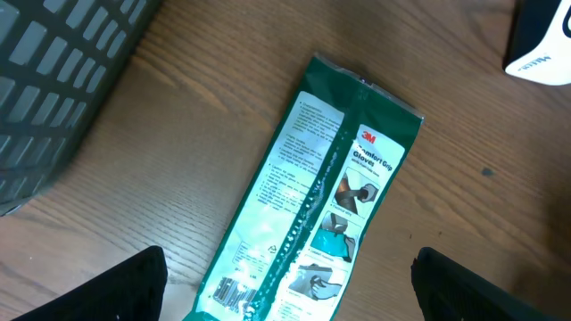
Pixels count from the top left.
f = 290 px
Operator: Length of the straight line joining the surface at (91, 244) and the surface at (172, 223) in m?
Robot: 0.085
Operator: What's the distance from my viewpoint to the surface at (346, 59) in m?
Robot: 0.337
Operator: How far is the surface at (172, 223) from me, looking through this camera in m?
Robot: 0.312
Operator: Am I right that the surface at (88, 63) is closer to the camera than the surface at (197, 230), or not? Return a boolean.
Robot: true
